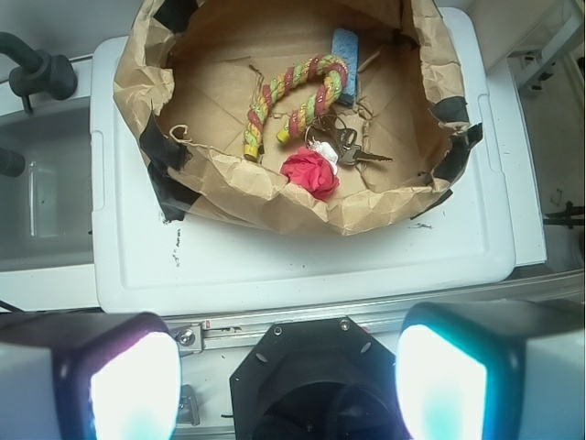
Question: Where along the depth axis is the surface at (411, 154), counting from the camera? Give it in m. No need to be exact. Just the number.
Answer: 0.29

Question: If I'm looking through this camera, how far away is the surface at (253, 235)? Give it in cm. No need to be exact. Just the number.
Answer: 29

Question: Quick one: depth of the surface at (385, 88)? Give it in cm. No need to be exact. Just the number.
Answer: 29

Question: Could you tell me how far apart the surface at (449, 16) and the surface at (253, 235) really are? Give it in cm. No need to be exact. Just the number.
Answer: 31

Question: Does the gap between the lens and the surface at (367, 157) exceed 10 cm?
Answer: Yep

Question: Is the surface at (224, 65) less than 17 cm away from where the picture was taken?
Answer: Nope

